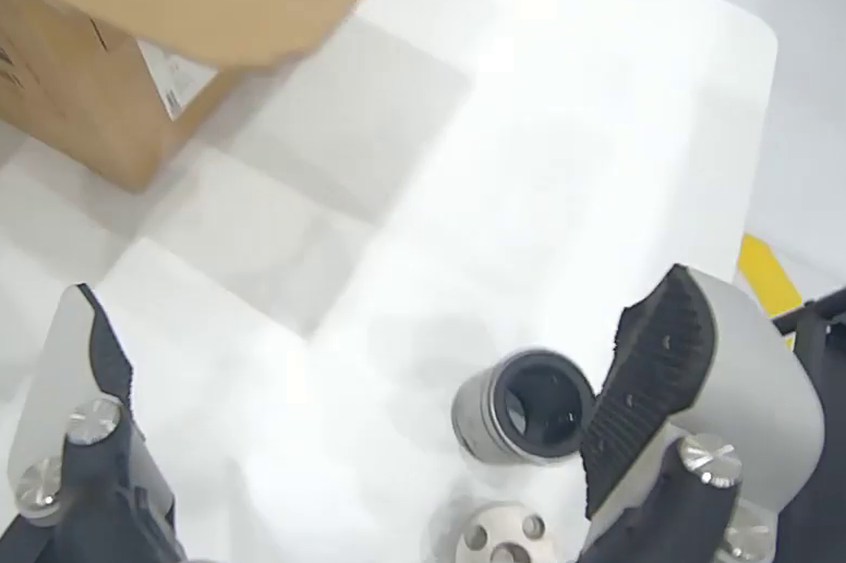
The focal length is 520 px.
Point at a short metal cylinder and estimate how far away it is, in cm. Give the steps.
Position in the image: (519, 411)
Edge pixels: (521, 352), (524, 462)
Apparent size = √((524 - 521)² + (462 - 352)²) = 110 px
True size ≈ 4.9 cm
Depth = focal length × true size / apparent size = 520 × 4.9 / 110 = 23.2 cm
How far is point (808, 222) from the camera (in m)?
1.159
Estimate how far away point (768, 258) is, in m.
1.111
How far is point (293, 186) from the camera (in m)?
0.337
